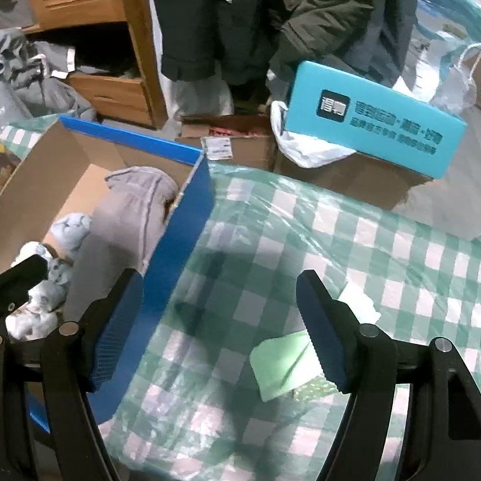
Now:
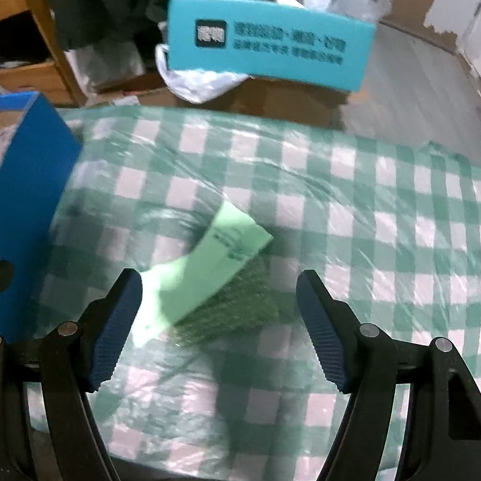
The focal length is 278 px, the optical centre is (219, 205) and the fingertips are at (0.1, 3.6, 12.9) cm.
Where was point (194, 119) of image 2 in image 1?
[327, 199]
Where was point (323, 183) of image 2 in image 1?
[418, 272]
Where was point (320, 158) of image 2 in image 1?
[419, 250]
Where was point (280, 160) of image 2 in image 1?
[391, 249]
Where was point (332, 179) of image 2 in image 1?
[425, 269]
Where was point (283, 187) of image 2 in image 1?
[390, 273]
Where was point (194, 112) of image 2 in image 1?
[327, 192]
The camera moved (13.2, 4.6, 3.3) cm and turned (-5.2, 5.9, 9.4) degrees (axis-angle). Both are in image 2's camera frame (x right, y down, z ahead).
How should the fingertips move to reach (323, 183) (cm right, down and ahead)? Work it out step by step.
In image 1: (418, 272)
Lens distortion: too large to triangulate
Estimated depth ≈ 30.3 cm
Right of the camera ≈ 11.9 cm
Down from the camera ≈ -2.5 cm
From the fingertips = (right, down, depth) - fingertips = (11.9, -2.5, 30.3) - (0.1, 3.6, 12.9) = (11.8, -6.1, 17.4) cm
Between the fingers? no
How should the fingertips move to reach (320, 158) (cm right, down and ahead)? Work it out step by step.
In image 1: (419, 250)
Lens distortion: too large to triangulate
Estimated depth ≈ 30.8 cm
Right of the camera ≈ 11.8 cm
Down from the camera ≈ -5.5 cm
From the fingertips = (right, down, depth) - fingertips = (11.8, -5.5, 30.8) - (0.1, 3.6, 12.9) = (11.7, -9.1, 17.9) cm
Between the fingers? no
